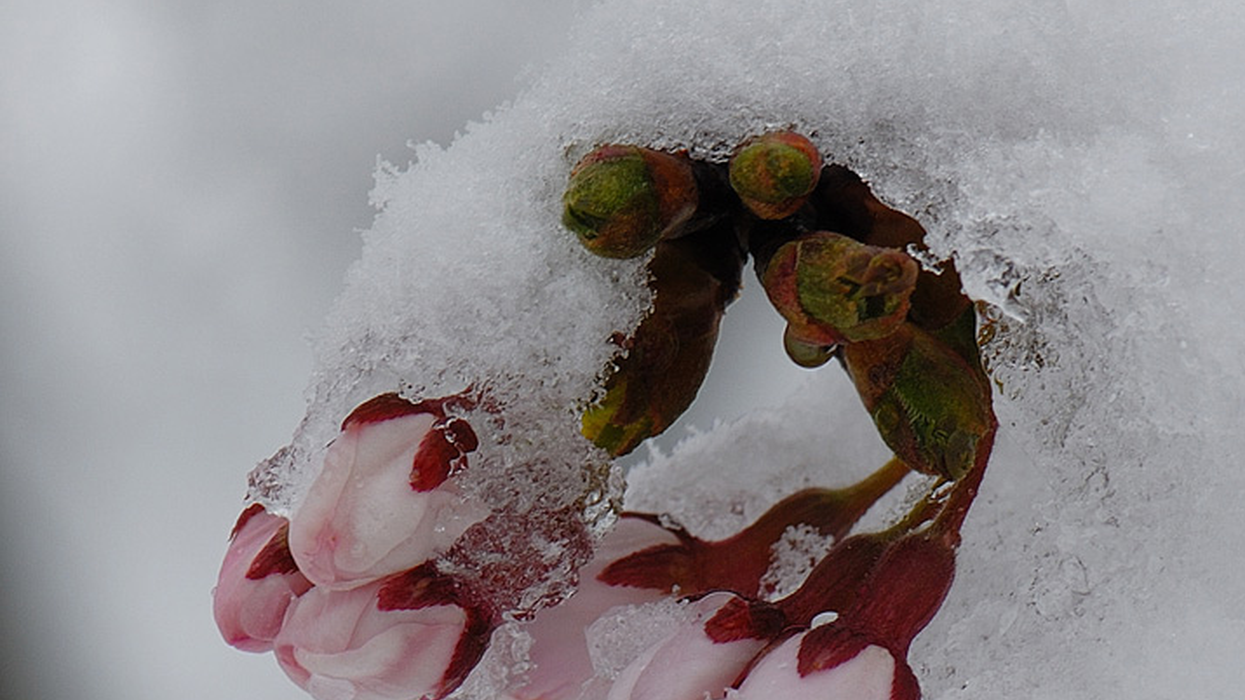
Q1. Let me know the depth of the green bud at (667, 342). Spell it out.
A1. Twelve centimetres

Q2. What's the distance from my viewpoint to the point at (403, 613)? Spell it out.
A2. Twelve centimetres

Q3. Distance of the point at (1242, 35) from the lens? Spell it out.
A3. Twelve centimetres

Q4. Does the gap between the lens and the point at (941, 316) exceed 7.4 centimetres? (yes/no)
A4. Yes

